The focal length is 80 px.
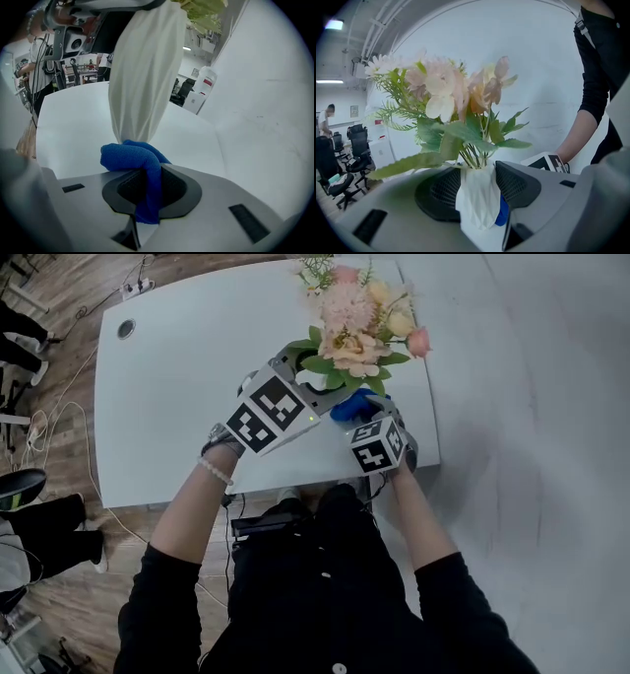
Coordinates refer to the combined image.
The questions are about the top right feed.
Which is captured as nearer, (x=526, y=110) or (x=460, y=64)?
(x=526, y=110)

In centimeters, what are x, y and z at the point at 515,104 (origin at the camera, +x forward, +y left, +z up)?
(31.5, -19.3, 9.7)

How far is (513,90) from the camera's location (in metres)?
0.309

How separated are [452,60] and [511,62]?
0.324m

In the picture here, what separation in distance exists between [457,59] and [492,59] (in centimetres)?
20.4

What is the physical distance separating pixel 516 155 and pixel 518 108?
0.226m

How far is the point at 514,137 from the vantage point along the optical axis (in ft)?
1.084

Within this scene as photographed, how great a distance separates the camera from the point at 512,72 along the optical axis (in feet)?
0.974

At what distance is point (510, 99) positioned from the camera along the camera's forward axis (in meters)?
0.319

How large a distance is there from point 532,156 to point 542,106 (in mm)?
243

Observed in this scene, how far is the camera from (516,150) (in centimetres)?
33.1

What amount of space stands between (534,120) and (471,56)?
0.460 metres

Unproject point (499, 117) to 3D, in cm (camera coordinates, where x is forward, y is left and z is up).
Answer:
(34.2, -12.4, 3.7)

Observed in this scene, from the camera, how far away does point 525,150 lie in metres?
0.318

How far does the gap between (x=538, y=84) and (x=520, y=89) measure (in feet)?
0.315

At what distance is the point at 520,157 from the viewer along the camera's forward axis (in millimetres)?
326

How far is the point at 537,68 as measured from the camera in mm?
254

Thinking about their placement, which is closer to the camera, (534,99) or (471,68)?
(534,99)

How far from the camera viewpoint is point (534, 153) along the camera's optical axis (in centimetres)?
30.4

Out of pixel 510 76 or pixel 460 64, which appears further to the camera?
pixel 460 64

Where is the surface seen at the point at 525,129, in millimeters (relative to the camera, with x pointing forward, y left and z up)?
(313, -239, -15)
